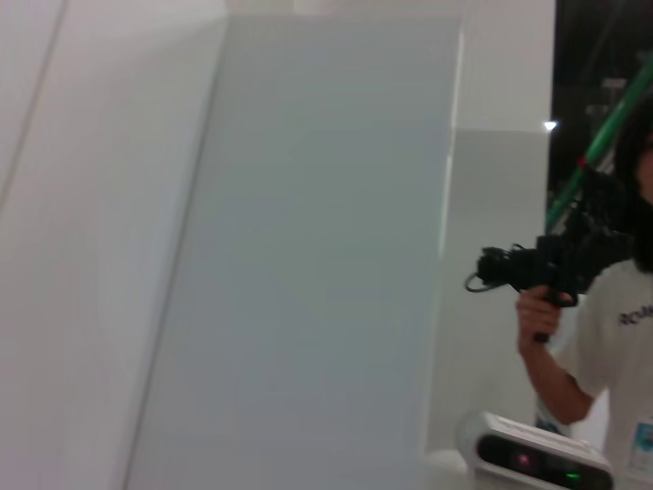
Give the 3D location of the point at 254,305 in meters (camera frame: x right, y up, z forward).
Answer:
(-0.089, -0.079, 0.844)

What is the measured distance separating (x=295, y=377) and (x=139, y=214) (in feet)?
0.940

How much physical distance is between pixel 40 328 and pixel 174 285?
0.906 ft

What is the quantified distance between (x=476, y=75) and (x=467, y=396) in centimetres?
97.9

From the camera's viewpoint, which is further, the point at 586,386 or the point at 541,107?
the point at 541,107

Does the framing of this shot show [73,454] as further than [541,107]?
No

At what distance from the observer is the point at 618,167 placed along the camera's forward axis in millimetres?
1256

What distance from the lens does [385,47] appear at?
0.943m

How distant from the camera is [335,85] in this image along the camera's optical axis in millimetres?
929

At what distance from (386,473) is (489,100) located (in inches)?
56.14

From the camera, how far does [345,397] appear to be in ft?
2.624

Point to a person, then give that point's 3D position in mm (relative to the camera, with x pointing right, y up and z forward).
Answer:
(597, 327), at (527, -151, 1193)

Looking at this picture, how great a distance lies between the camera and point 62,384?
2.111ft

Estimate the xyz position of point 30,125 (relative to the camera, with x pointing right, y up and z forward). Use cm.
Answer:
(-25.5, 10.8, 55.2)

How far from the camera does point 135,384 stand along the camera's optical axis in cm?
79.7

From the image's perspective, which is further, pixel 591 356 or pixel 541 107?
pixel 541 107

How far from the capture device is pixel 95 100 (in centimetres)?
64.9

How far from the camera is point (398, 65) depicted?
93.2 cm
